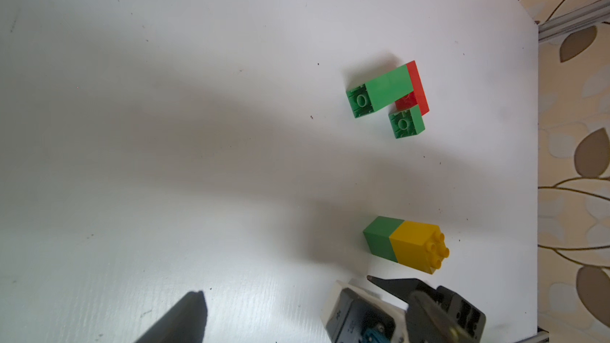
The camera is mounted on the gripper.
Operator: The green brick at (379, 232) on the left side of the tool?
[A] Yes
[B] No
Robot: B
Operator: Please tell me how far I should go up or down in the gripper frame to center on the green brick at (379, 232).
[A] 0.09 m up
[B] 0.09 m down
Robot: B
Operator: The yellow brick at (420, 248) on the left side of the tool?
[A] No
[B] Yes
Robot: A
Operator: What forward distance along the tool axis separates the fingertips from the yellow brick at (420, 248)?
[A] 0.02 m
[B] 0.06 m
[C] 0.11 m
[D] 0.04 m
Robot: C
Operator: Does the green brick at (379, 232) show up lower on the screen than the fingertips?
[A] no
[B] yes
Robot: A
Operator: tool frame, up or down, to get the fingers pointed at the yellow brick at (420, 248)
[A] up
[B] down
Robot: B
